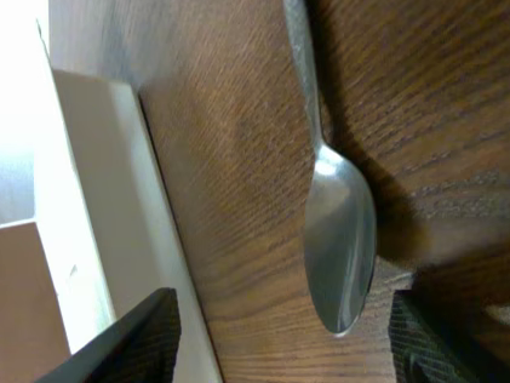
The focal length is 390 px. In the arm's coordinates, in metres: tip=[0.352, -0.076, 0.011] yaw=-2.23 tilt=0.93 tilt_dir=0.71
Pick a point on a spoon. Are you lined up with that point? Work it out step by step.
Spoon: pixel (341, 233)
Where the gripper would land, going straight down: (328, 286)
Error right in the image: about 0.003 m
Error up in the image: about 0.016 m
Image right, in the arm's axes = (cos(yaw), sin(yaw)) = (cos(-2.23), sin(-2.23)) = (-0.612, -0.790)
Image up, in the arm's axes = (-sin(yaw), cos(yaw)) = (0.790, -0.612)
Move = error right * image right + error up * image up = 0.003 * (-0.612, -0.790) + 0.016 * (0.790, -0.612) = (0.011, -0.012) m
Goal = tip + move = (0.352, -0.076) + (0.011, -0.012) = (0.363, -0.088) m
Length of the move = sqrt(0.011^2 + (-0.012)^2) = 0.016 m
Lined up (within 0.02 m)? 0.016 < 0.02, so yes
